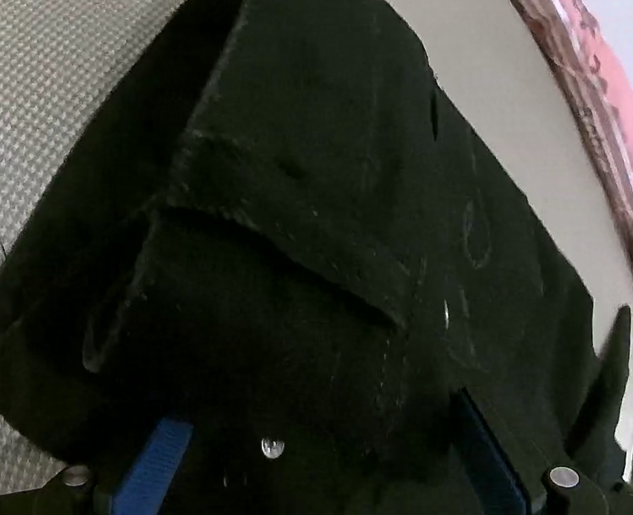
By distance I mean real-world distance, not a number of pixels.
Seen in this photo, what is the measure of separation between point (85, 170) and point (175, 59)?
0.163ft

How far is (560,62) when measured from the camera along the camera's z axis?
0.407 metres

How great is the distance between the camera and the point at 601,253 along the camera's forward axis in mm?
476

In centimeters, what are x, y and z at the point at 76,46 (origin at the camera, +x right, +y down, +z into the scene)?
(-8.4, -7.5, 11.6)

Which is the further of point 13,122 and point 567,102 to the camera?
point 567,102

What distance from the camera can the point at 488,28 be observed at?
32.2 cm

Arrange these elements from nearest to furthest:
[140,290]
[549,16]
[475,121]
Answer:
[140,290], [475,121], [549,16]

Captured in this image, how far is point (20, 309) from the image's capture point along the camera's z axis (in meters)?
0.092

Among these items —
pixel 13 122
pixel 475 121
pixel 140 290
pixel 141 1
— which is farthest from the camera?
pixel 475 121

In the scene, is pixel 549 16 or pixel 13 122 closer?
pixel 13 122

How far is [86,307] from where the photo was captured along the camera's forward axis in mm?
100

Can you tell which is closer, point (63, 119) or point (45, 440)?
point (45, 440)

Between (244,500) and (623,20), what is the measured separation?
2.475ft

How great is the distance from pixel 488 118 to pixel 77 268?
0.948ft

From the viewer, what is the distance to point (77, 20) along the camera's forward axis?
11.6 cm

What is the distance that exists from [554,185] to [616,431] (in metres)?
0.441

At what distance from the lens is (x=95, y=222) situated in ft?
0.358

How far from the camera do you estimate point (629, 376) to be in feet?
1.874

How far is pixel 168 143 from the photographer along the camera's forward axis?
124 mm

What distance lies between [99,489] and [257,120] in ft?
0.285

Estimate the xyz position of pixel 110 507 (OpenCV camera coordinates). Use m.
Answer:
(-0.038, 0.045, 0.060)

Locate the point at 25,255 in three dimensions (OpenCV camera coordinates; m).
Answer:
(-0.081, -0.001, 0.097)
